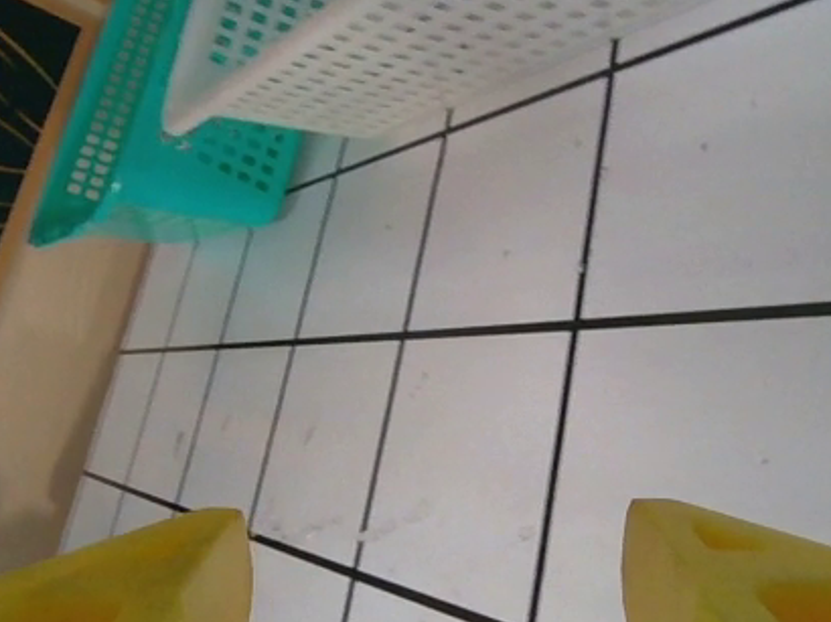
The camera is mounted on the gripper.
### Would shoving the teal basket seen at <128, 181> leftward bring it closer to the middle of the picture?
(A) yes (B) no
B

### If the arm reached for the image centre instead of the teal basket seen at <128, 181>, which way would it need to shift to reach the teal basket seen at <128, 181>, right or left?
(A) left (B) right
A

